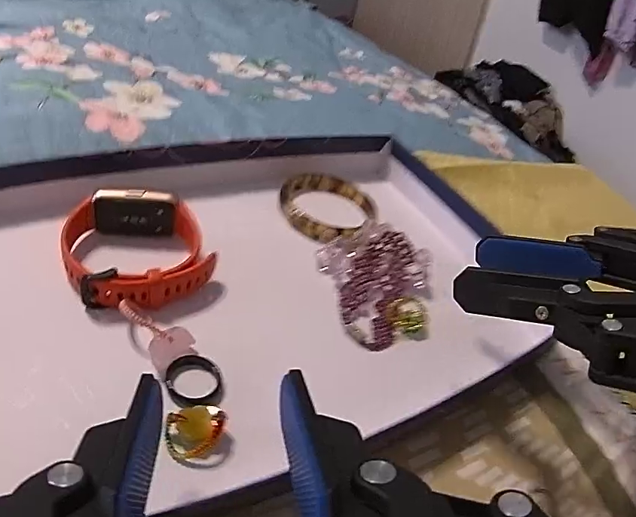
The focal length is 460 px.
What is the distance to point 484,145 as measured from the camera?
29.03 inches

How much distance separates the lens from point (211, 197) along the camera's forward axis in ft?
0.868

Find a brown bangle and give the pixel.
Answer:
[325,212]

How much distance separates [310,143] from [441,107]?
647mm

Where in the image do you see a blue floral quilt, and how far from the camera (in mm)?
(65, 84), 444 mm

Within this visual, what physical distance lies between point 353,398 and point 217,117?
409 mm

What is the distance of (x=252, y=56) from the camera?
835mm

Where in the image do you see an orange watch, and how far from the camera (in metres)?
(133, 253), 0.212 metres

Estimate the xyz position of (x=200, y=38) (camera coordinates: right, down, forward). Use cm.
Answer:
(-22.3, -45.7, 86.1)

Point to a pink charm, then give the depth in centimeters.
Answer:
(166, 344), 17.0 centimeters

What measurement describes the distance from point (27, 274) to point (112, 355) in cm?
6.3

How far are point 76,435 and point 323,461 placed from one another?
0.337 feet

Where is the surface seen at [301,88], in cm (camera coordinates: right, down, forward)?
(-2.0, -27.5, 72.3)

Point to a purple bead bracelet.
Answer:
[374, 280]

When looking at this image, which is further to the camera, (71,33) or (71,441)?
(71,33)

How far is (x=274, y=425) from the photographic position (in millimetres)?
168

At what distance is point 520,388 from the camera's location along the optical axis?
221mm

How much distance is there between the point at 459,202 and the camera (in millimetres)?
295

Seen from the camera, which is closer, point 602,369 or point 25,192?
point 602,369

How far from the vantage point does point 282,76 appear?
768mm

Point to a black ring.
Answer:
[194, 378]

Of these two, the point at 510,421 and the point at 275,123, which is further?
the point at 275,123

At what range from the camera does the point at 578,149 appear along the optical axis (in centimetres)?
154.2
